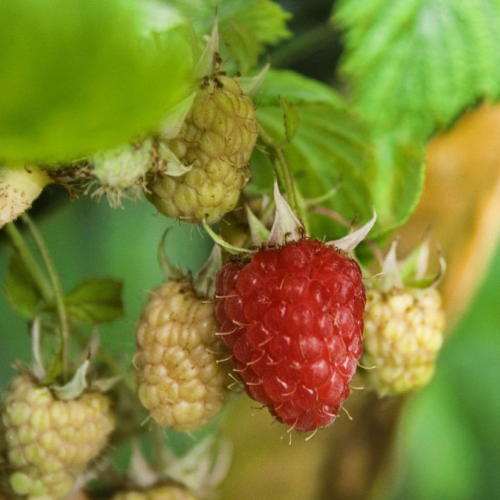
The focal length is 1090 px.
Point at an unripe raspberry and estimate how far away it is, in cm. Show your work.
Pixel: (178, 358)
Edges: (171, 280), (186, 429)
Apparent span = √((186 − 171)² + (429 − 280)²) = 150 px
Real span ≈ 1.9 cm
Distance from the camera = focal length × real span ÷ apparent span = 1090 × 1.9 ÷ 150 = 13.8 cm
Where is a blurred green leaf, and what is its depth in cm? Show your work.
Pixel: (336, 157)
Edges: (259, 89), (407, 217)
Apparent span = √((407 − 259)² + (217 − 89)²) = 196 px
Real span ≈ 3.1 cm
Distance from the camera = focal length × real span ÷ apparent span = 1090 × 3.1 ÷ 196 = 17.2 cm
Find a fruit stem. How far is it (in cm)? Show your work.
Pixel: (56, 294)
Edges: (27, 214), (66, 379)
Apparent span = √((66 − 27)² + (379 − 214)²) = 170 px
Real span ≈ 2.3 cm
Distance from the camera = focal length × real span ÷ apparent span = 1090 × 2.3 ÷ 170 = 14.7 cm
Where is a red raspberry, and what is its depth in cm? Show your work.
Pixel: (294, 327)
Edges: (283, 247), (307, 430)
Apparent span = √((307 − 283)² + (430 − 247)²) = 185 px
Real span ≈ 2.2 cm
Distance from the camera = focal length × real span ÷ apparent span = 1090 × 2.2 ÷ 185 = 13.0 cm
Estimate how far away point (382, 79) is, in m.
0.19
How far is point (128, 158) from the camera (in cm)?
12.2
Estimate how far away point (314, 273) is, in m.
0.13
